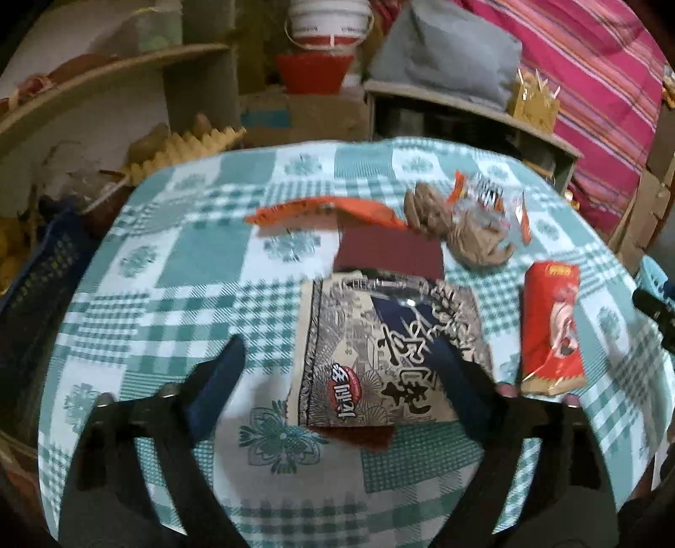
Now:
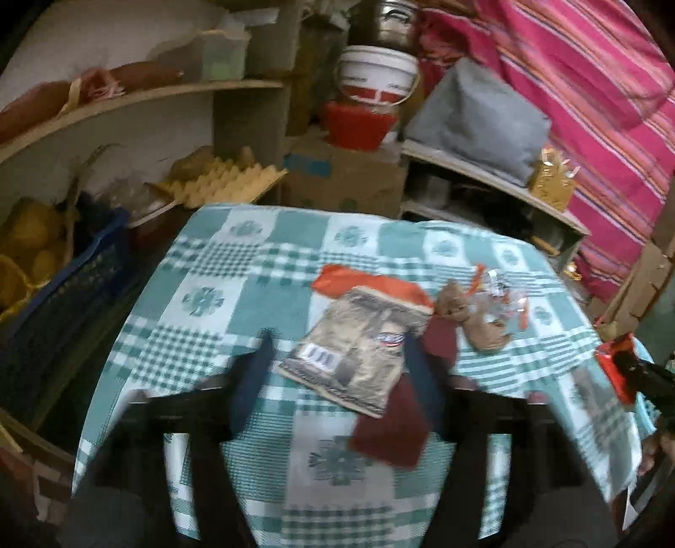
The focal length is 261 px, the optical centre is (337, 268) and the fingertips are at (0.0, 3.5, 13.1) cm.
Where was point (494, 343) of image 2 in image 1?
[491, 256]
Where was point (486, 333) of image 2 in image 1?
[477, 242]
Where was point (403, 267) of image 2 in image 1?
[366, 187]
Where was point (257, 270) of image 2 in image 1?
[194, 217]
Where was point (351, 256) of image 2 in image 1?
[301, 184]
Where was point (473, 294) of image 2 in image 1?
[455, 202]
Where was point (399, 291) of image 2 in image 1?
[360, 210]
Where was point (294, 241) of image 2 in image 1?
[238, 181]
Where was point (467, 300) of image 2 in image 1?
[447, 207]
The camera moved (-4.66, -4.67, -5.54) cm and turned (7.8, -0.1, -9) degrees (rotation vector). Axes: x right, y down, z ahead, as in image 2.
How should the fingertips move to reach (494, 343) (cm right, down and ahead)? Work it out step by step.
In image 1: (491, 256)
Lens distortion: too large to triangulate
Estimated depth ≈ 23.5 cm
Right of the camera ≈ 16.9 cm
Down from the camera ≈ 8.1 cm
From the fingertips = (right, down, depth) - fingertips = (16.9, 8.1, 23.5) - (0.0, 3.5, 13.1) = (16.9, 4.6, 10.4) cm
Between the fingers? no
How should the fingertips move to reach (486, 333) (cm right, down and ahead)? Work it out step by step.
In image 1: (477, 242)
Lens distortion: too large to triangulate
Estimated depth ≈ 23.7 cm
Right of the camera ≈ 15.7 cm
Down from the camera ≈ 6.8 cm
From the fingertips = (right, down, depth) - fingertips = (15.7, 6.8, 23.7) - (0.0, 3.5, 13.1) = (15.7, 3.3, 10.6) cm
Between the fingers? no
